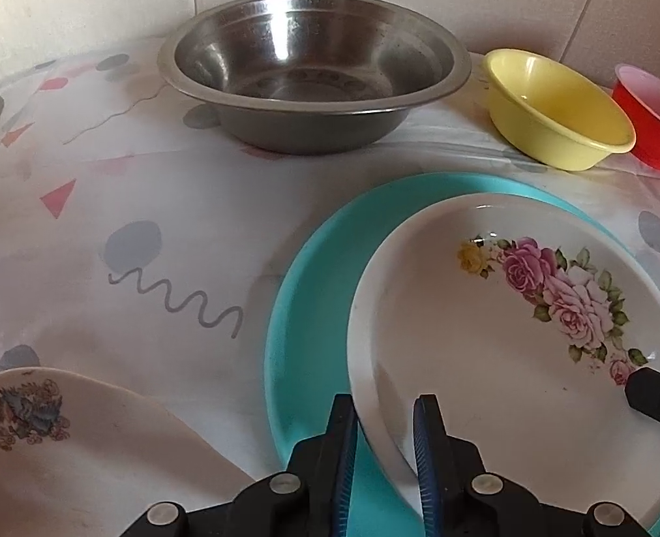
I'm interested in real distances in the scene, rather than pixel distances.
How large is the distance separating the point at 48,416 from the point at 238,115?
0.488 feet

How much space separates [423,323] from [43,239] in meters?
0.194

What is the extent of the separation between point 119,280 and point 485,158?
207 mm

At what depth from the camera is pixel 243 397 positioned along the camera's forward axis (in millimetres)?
137

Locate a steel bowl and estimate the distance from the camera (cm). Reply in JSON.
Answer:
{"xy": [315, 74], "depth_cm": 26.0}

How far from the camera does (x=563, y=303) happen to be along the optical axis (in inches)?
6.22

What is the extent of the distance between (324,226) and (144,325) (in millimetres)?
86

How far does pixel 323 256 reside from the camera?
0.534 ft

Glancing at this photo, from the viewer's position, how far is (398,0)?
0.310 meters

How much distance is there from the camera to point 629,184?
230 millimetres

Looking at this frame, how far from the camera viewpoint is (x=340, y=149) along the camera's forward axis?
0.207 m

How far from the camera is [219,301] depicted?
15.9 centimetres

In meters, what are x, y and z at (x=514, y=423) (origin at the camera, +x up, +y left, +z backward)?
(-0.059, -0.069, -0.132)

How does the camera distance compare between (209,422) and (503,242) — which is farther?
(503,242)

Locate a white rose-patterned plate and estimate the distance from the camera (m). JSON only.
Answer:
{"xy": [491, 329], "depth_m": 0.153}

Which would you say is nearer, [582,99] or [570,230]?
[570,230]

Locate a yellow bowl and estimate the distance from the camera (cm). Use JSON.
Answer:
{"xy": [556, 107], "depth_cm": 25.5}

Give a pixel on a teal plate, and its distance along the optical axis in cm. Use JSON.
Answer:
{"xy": [315, 290], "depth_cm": 15.5}

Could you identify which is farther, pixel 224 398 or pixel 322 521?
pixel 224 398

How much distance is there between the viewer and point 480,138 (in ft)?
0.775

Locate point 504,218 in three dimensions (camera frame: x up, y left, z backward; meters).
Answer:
(0.023, -0.076, -0.164)
